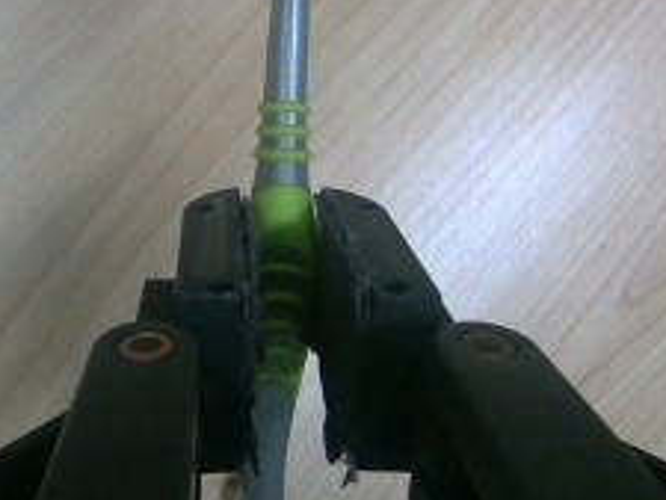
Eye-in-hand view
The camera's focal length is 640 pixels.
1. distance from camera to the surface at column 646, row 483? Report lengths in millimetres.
59 millimetres
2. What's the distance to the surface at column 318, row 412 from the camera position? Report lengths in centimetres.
17.3 centimetres
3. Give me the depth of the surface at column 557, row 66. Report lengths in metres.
0.189 metres
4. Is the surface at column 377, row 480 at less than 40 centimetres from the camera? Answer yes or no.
yes
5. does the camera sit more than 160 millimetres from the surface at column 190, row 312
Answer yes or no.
no
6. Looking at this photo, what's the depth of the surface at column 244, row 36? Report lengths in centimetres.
16.6 centimetres
